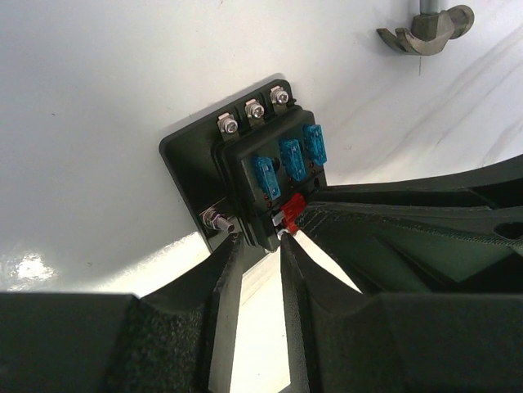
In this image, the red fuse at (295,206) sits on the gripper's right.
